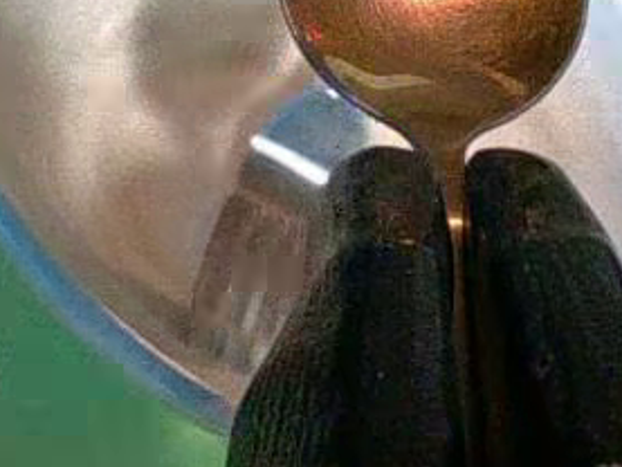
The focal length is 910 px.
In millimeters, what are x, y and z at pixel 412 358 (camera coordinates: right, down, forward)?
(7, 9, 65)

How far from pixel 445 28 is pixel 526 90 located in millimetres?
14

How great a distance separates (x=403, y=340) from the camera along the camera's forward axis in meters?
0.067

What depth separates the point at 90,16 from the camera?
17.3cm

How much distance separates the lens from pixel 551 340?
66 mm

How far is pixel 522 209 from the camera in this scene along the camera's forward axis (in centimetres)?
8.3

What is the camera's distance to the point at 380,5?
115mm

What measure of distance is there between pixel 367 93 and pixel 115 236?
0.213ft

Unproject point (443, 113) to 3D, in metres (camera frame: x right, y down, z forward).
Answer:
(0.017, -0.015, 0.114)

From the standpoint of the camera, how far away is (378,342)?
66mm

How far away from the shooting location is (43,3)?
0.519ft

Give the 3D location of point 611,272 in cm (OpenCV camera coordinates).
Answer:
(2.4, 0.3, 7.2)

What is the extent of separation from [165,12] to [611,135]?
0.329 feet

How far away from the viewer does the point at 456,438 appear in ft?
0.205

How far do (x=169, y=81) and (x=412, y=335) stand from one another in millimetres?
131

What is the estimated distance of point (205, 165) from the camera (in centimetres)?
18.3
